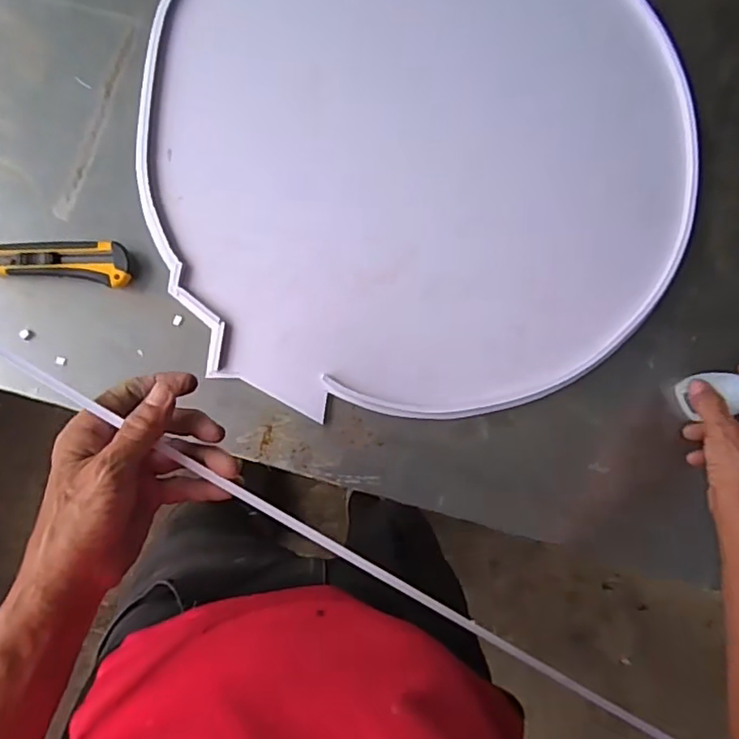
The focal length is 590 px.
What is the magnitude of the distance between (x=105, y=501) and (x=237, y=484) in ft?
0.273

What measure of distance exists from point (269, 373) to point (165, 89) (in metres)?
0.294

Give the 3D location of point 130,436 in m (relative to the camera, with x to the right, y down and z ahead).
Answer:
(-0.143, 0.040, 0.350)

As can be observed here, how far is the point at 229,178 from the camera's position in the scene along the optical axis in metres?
0.558

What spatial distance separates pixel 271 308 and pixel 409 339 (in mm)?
135

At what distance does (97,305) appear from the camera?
538mm

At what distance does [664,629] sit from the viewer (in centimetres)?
129.5

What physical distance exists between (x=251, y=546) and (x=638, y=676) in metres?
1.086

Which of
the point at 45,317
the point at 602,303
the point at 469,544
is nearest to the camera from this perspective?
the point at 45,317

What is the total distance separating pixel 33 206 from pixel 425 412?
0.419 meters

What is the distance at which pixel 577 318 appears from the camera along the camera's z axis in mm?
587

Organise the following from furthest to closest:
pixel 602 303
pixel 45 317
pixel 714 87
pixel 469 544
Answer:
1. pixel 469 544
2. pixel 714 87
3. pixel 602 303
4. pixel 45 317

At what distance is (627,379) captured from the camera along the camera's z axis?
2.048ft

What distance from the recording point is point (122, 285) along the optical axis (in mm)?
531

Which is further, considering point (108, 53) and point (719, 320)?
point (719, 320)

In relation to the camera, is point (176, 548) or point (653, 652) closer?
point (176, 548)

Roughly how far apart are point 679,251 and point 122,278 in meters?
0.545

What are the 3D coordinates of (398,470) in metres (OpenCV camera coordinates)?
(0.026, 0.093, 0.563)

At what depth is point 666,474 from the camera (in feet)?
2.012

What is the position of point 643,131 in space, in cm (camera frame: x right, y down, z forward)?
(26.6, -23.3, 58.2)

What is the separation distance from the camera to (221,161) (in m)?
0.558

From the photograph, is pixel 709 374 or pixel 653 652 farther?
pixel 653 652

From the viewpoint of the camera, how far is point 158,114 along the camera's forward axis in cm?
55.1
